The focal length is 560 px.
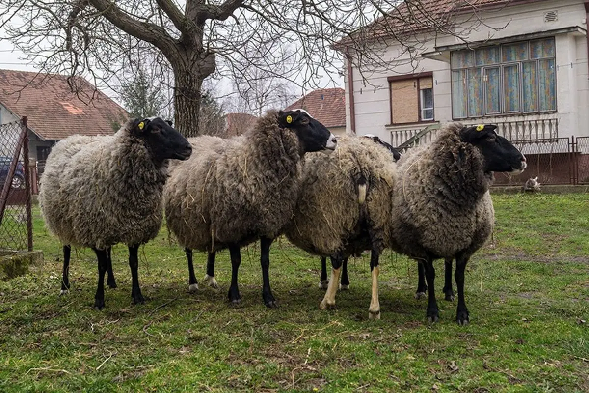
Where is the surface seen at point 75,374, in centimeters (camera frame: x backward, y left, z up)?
(-416, 163, -133)

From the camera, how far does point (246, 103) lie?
11.3m

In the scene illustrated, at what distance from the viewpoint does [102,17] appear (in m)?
9.56

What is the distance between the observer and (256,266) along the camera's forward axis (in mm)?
8961

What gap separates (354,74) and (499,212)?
9.13m

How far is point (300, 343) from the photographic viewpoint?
15.9 feet

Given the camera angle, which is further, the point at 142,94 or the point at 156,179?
the point at 142,94

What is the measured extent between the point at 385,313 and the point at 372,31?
5011mm

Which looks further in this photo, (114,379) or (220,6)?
(220,6)

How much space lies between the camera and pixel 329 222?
5.99m

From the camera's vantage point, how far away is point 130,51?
412 inches

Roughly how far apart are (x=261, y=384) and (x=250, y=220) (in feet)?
7.85

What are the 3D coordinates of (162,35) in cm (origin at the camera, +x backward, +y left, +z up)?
(-933, 221, 270)

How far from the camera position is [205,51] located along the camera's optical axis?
9.87 meters

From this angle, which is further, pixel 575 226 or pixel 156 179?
pixel 575 226

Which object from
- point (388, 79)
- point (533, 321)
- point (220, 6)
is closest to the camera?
point (533, 321)

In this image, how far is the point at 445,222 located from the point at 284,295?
2.27 m

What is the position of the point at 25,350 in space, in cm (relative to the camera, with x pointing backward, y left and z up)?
(-479, 231, -132)

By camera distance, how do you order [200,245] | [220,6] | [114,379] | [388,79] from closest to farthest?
[114,379]
[200,245]
[220,6]
[388,79]

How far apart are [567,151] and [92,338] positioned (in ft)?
46.1

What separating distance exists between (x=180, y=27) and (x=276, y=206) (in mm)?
4643

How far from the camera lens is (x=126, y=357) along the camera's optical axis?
4520 millimetres

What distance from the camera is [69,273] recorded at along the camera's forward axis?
8094 millimetres
